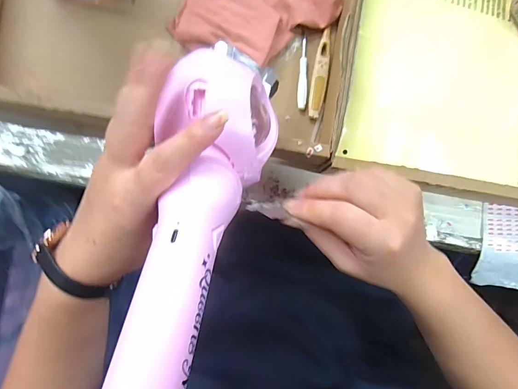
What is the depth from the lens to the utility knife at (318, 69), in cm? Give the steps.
Edge pixels: (328, 27), (312, 120)
True size across the view ≈ 9.5 cm
Size in pixels = √((328 − 312)² + (120 − 27)²) = 94 px
Focal length ≈ 350 px
Distance from the camera = focal length × true size ÷ size in pixels = 350 × 9.5 ÷ 94 = 35.4 cm
